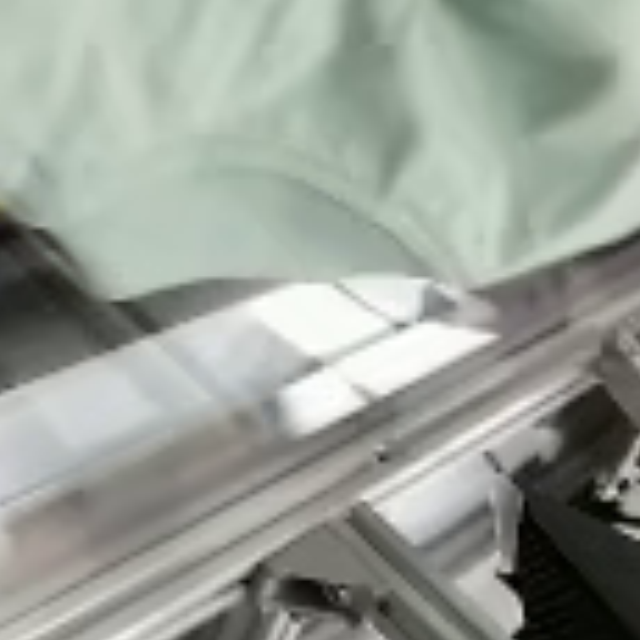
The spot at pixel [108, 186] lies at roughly 26.5 centimeters from the camera.
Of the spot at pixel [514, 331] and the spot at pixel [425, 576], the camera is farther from the spot at pixel [514, 331].
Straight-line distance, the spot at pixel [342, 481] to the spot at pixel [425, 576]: 4.2 centimeters.
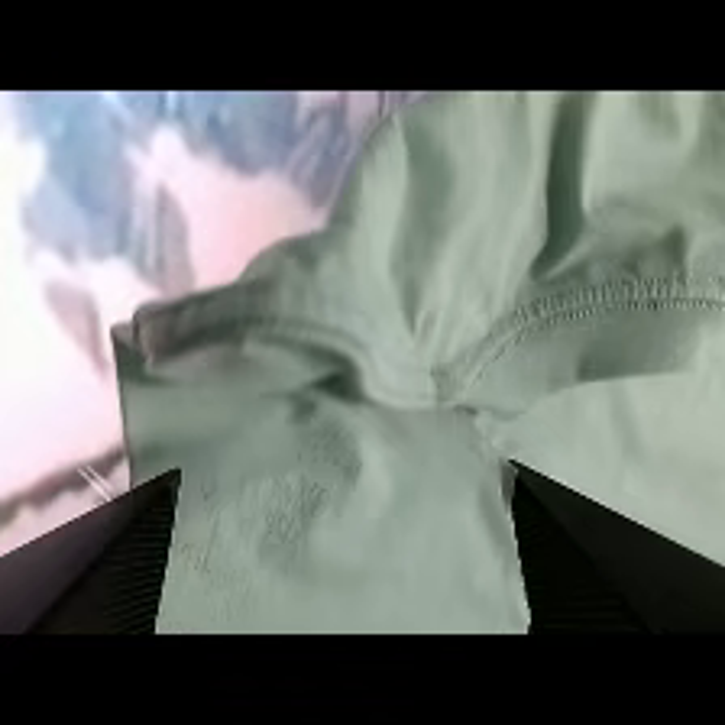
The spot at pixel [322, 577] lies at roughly 24.8 centimeters from the camera.
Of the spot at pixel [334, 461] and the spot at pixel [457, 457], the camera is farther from the spot at pixel [457, 457].
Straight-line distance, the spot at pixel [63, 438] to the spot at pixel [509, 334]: 15.1 centimeters.
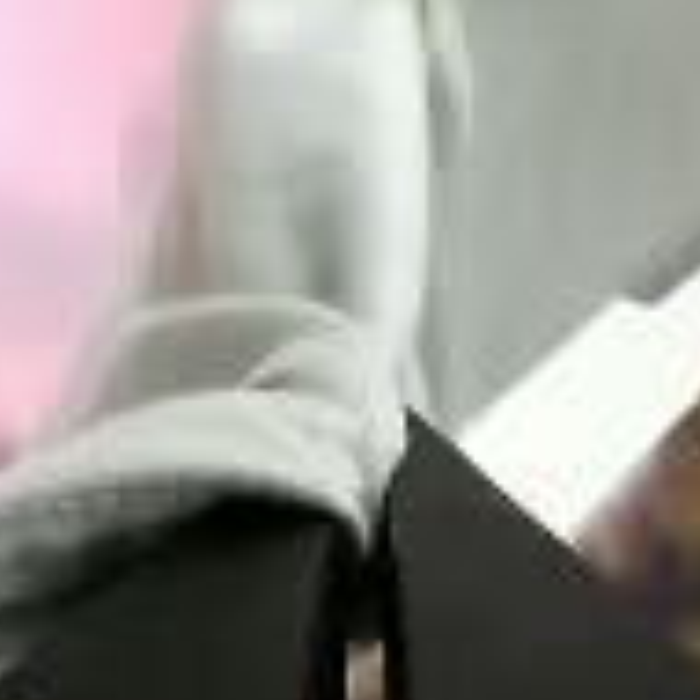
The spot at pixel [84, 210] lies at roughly 94.2 centimeters from the camera.
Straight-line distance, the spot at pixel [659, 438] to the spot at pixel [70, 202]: 35.9 centimeters.
